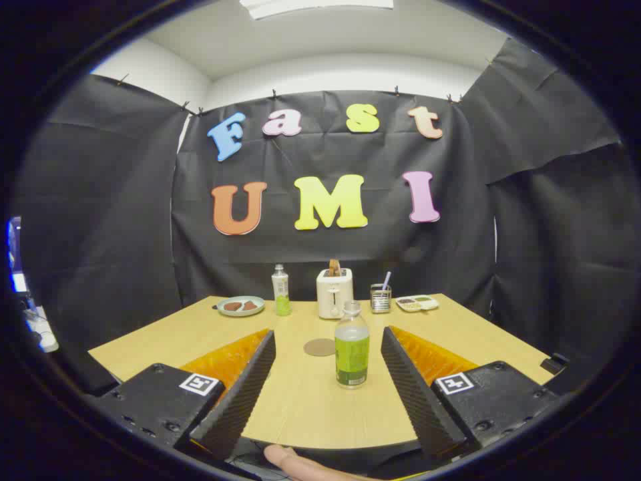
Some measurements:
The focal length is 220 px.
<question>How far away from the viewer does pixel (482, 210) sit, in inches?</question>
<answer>34.7 inches</answer>
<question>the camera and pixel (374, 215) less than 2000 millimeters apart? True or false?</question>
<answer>true</answer>
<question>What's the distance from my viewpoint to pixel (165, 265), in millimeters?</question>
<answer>968 millimeters</answer>
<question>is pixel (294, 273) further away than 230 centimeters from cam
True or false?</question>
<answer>false</answer>
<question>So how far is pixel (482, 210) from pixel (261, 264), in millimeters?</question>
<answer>1178 millimeters</answer>
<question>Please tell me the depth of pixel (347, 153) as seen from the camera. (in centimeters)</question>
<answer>102.8 centimeters</answer>
